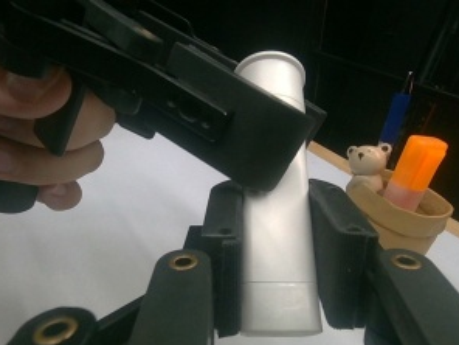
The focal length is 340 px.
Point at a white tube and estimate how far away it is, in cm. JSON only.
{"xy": [279, 278], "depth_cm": 7.7}
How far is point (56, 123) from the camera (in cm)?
11.1
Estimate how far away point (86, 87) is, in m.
0.104
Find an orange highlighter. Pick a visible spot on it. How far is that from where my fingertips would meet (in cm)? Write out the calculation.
Where the fingertips would meet: pixel (264, 205), depth: about 11.2 cm
Orange highlighter: pixel (425, 149), depth: about 22.3 cm
Ahead = object depth - fingertip depth = 22.3 - 11.2 = 11.1 cm
Right of the fingertips: about 11.7 cm
Down from the fingertips: about -3.1 cm
Straight-line distance = sqrt(ahead^2 + right^2 + down^2) = sqrt(11.1^2 + 11.7^2 + (-3.1)^2) = 16.4 cm
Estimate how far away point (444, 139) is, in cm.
175.0
